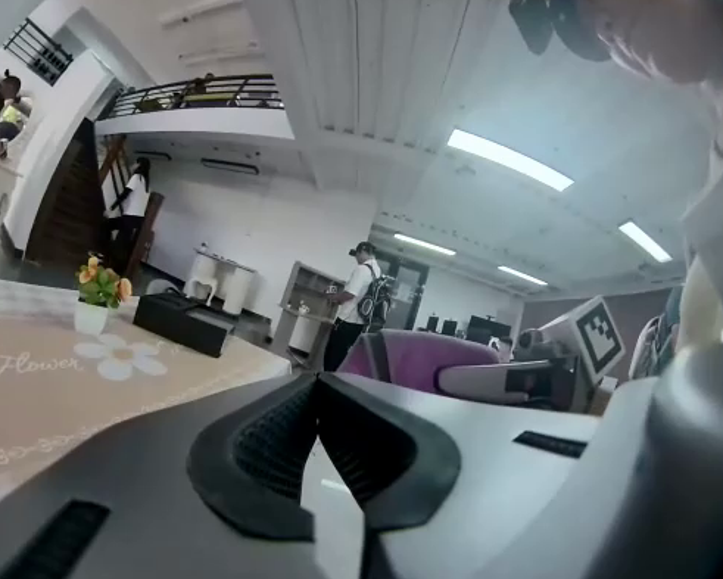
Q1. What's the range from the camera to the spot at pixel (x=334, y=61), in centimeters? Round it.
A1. 131cm

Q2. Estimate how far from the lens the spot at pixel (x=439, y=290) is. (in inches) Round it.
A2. 204in

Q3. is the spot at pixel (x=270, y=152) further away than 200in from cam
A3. no

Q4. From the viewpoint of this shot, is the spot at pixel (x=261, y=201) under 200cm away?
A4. no

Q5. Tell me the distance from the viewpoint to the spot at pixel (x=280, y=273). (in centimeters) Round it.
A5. 334cm

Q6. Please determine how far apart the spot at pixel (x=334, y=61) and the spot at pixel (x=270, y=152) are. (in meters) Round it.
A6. 1.97m

